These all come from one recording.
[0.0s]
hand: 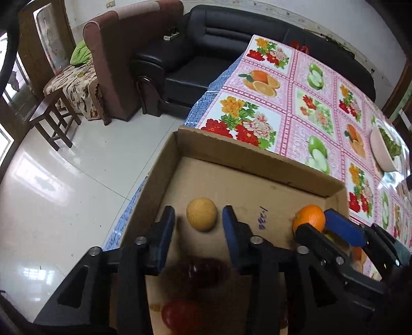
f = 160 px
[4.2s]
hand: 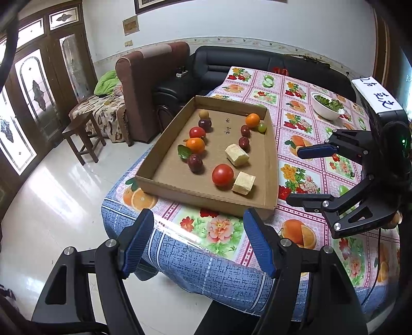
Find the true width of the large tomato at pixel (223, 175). 3.3 centimeters wide.
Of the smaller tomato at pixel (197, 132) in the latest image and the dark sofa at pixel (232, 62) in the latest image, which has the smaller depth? That would be the smaller tomato.
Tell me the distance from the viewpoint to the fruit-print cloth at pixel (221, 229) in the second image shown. 19.2 centimeters or so.
